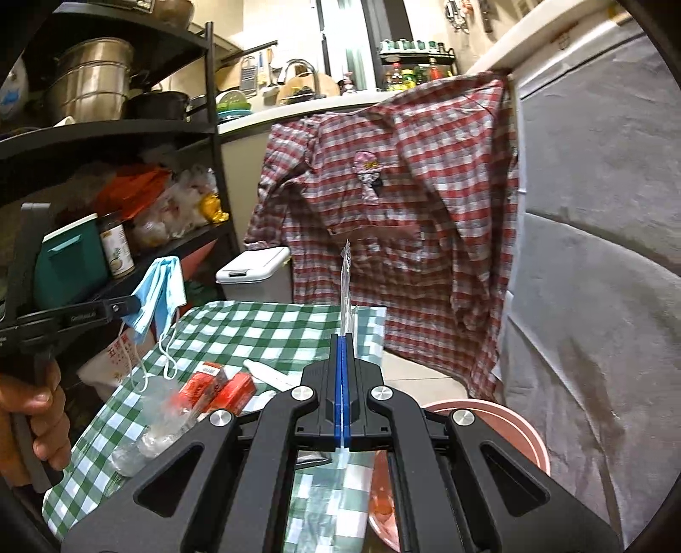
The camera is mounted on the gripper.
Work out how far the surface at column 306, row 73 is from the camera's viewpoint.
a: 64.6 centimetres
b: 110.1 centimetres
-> b
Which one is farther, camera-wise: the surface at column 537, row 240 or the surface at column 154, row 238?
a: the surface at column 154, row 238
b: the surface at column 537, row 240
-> a
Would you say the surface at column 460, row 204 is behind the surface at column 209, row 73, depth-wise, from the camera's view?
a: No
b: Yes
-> a
